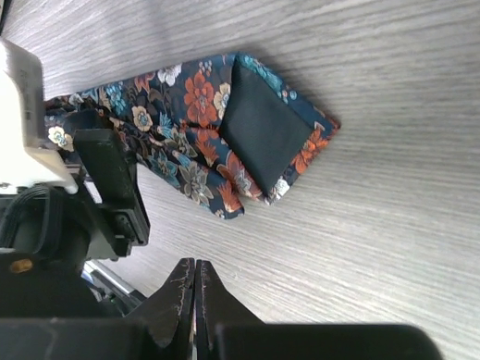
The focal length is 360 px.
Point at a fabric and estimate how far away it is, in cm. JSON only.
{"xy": [215, 124], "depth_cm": 20.4}
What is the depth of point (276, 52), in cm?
16.2
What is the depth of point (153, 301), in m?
0.095
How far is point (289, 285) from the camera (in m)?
0.233
